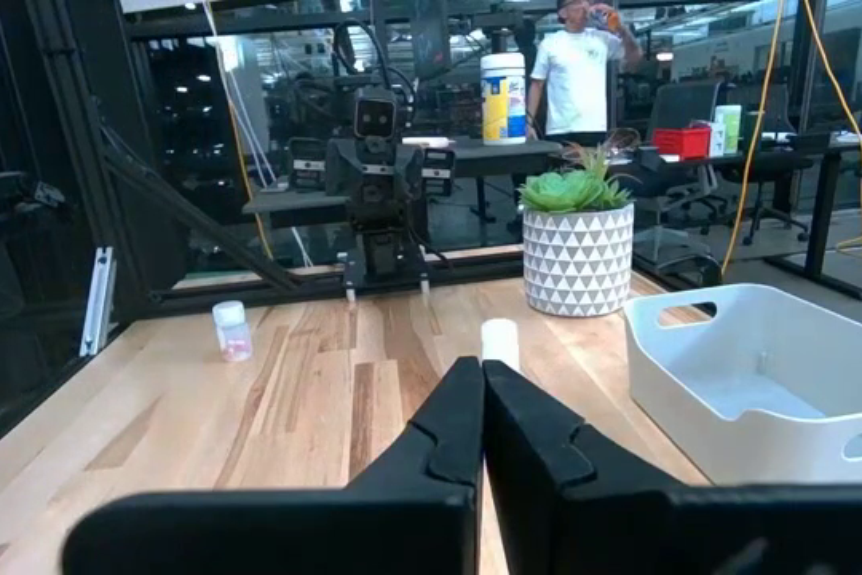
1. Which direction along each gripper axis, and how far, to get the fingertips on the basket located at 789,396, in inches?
right 11, down 7, forward 11
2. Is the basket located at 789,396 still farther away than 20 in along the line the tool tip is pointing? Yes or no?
No.
